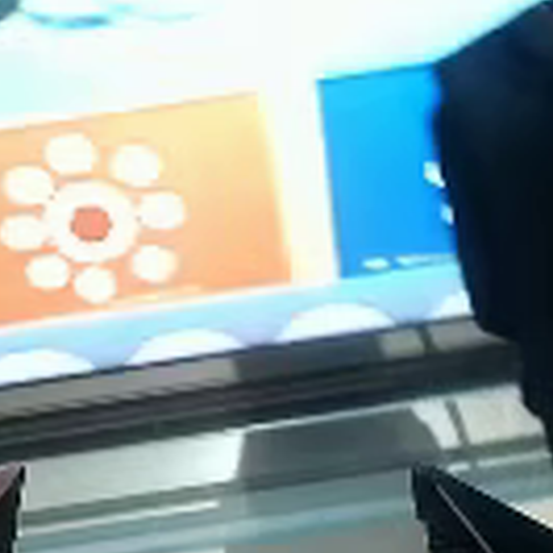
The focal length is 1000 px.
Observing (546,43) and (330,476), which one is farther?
(330,476)

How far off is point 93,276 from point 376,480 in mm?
141

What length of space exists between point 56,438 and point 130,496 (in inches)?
1.54

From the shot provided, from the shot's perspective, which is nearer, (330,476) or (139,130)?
(139,130)

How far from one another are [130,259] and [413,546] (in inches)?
6.78

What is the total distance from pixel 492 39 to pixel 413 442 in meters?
0.156

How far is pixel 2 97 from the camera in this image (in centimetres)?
31.1

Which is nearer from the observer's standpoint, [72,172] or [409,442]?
[72,172]

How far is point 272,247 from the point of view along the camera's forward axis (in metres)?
0.350

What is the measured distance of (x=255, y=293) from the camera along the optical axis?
0.358 metres

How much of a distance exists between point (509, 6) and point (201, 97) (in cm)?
9.9

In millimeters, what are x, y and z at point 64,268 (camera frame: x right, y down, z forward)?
(-73, -3, 343)

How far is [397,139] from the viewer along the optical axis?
0.337 metres

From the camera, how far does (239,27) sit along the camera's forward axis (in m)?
0.312

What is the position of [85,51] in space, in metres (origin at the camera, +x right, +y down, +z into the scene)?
(-0.059, -0.069, 0.309)

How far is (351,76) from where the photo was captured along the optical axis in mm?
324

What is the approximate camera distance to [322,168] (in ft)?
1.111

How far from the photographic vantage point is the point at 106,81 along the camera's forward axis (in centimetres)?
31.4

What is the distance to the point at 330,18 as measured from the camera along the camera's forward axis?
1.031ft

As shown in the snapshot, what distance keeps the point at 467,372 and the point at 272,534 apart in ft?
0.334

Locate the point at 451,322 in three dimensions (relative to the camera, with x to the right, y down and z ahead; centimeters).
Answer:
(6.4, 1.7, 37.2)
